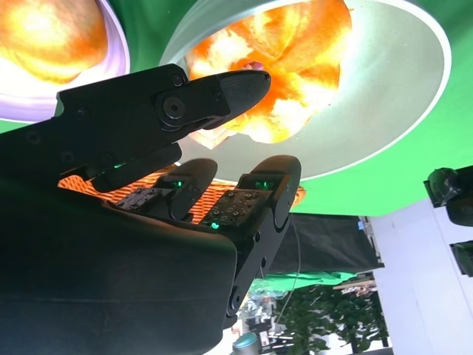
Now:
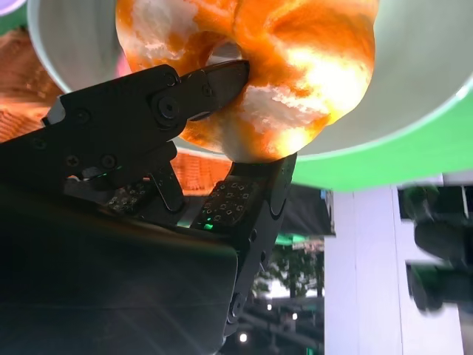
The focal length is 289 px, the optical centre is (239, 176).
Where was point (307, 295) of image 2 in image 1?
[372, 348]
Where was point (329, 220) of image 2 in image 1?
[374, 251]
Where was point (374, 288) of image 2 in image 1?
[446, 325]
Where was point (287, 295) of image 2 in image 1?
[350, 351]
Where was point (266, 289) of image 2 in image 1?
[324, 347]
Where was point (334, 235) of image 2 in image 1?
[382, 266]
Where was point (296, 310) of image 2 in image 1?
out of view
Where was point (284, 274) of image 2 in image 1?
[341, 326]
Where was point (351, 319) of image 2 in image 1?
out of view
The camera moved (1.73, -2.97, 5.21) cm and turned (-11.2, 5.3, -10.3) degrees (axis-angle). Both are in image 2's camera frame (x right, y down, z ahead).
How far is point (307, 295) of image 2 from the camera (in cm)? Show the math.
Same point in image 1: (372, 348)
Lens distortion: small
With the camera's turn undone = (372, 348) rotated by (11.2, -5.3, 10.3) degrees = (307, 291)
Shift in y = 291 − 295 = -4 px, too small to triangulate
Depth by eye ≈ 441.2 cm
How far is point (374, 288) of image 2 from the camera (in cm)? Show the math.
Same point in image 1: (446, 325)
Lens distortion: small
With the camera's turn undone = (446, 325) rotated by (11.2, -5.3, 10.3) degrees = (373, 281)
Shift in y = 281 − 288 = -7 px, too small to triangulate
Depth by eye ≈ 216.3 cm
